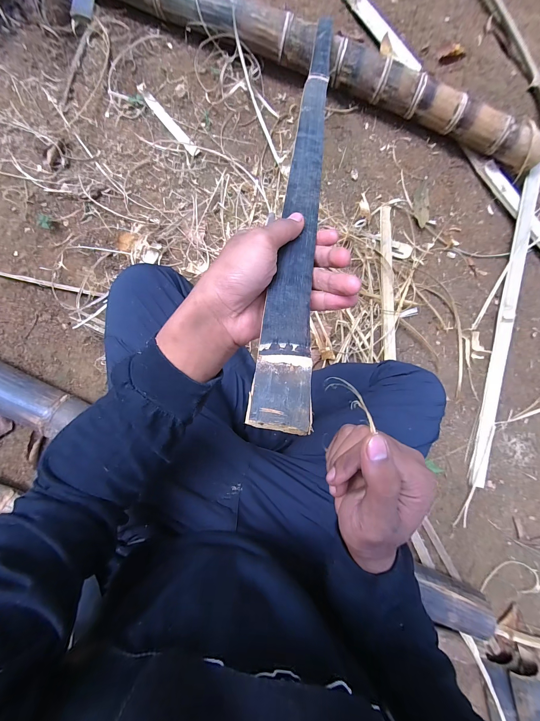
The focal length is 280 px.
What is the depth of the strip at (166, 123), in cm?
64.6
